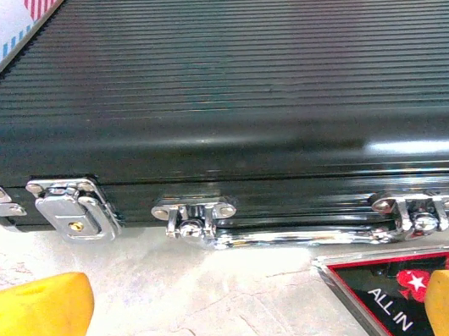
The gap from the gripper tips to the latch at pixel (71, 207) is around 87 millimeters.
